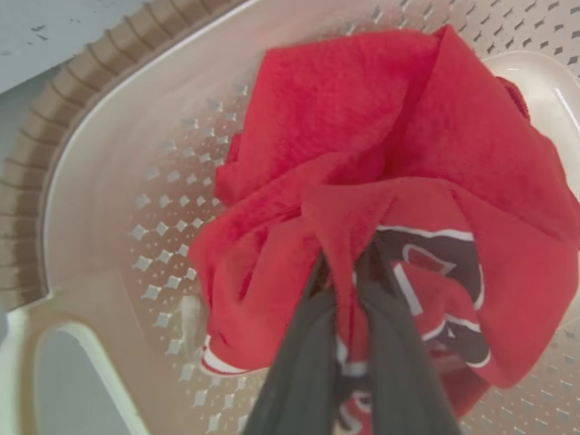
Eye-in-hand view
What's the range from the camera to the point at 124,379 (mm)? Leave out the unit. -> 141
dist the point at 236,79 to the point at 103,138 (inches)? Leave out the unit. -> 2.0
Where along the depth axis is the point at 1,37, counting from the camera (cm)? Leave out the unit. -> 21.7
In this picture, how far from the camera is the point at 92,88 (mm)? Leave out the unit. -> 116
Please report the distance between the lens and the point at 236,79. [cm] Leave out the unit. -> 15.1
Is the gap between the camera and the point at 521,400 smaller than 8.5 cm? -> no
